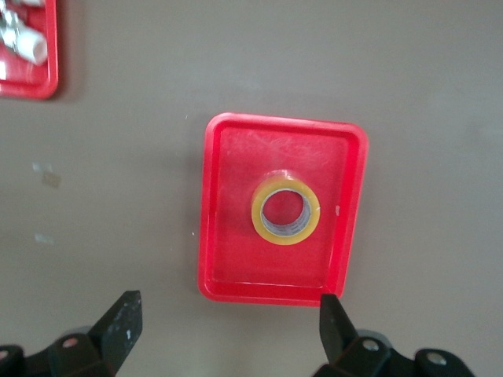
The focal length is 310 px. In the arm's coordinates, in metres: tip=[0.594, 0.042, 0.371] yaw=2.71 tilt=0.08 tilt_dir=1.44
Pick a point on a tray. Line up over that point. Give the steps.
Tray: at (236, 157)
Going straight down, the gripper lands at: (239, 182)
Gap right in the image: about -0.005 m
Gap up in the image: about 0.044 m
Image right, in the arm's axes = (cos(yaw), sin(yaw)) = (cos(2.71), sin(2.71)) = (-0.908, 0.418)
Image up, in the arm's axes = (-sin(yaw), cos(yaw)) = (-0.418, -0.908)
Move = gap right * image right + gap up * image up = -0.005 * (-0.908, 0.418) + 0.044 * (-0.418, -0.908) = (-0.014, -0.042) m
Goal = tip + move = (0.594, 0.042) + (-0.014, -0.042) = (0.580, 0.000) m
Distance to move = sqrt((-0.014)^2 + (-0.042)^2) = 0.044 m
Lined up before the move (within 0.02 m)? 0.044 >= 0.02, so no
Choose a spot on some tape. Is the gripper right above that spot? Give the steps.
Tape: at (287, 207)
Going straight down, the gripper lands at: (239, 182)
Gap right in the image: about 0.083 m
Gap up in the image: about -0.047 m
Image right, in the arm's axes = (cos(yaw), sin(yaw)) = (cos(2.71), sin(2.71)) = (-0.908, 0.418)
Image up, in the arm's axes = (-sin(yaw), cos(yaw)) = (-0.418, -0.908)
Move = gap right * image right + gap up * image up = 0.083 * (-0.908, 0.418) + (-0.047) * (-0.418, -0.908) = (-0.056, 0.077) m
Goal = tip + move = (0.594, 0.042) + (-0.056, 0.077) = (0.538, 0.119) m
Distance to move = sqrt((-0.056)^2 + 0.077^2) = 0.095 m
Lined up (within 0.02 m)? 0.095 >= 0.02, so no
